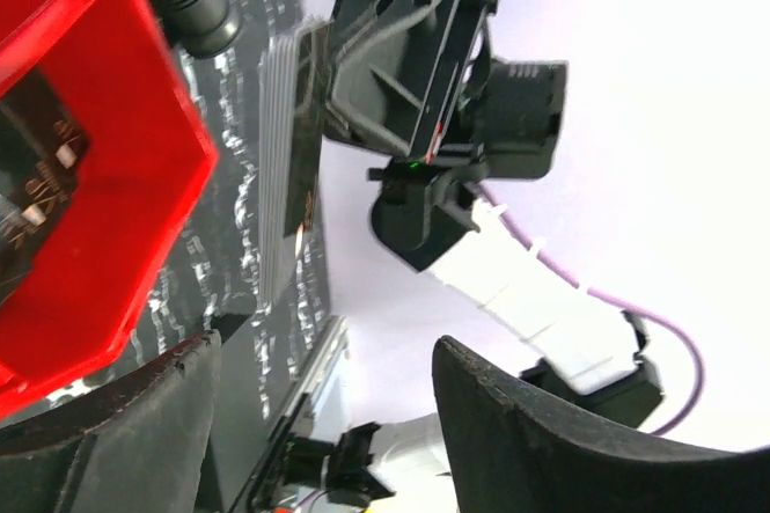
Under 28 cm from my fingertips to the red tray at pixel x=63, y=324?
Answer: yes
